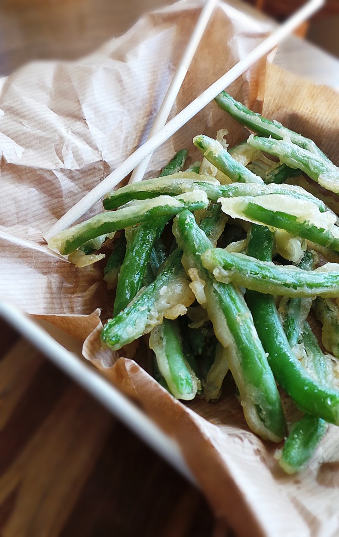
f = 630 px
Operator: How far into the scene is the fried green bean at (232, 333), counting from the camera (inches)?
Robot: 8.7 inches
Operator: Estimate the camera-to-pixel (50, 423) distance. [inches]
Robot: 5.6 inches
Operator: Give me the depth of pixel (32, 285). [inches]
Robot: 9.8 inches
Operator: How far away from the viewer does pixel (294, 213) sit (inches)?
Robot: 9.2 inches
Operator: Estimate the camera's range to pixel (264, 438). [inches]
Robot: 8.6 inches
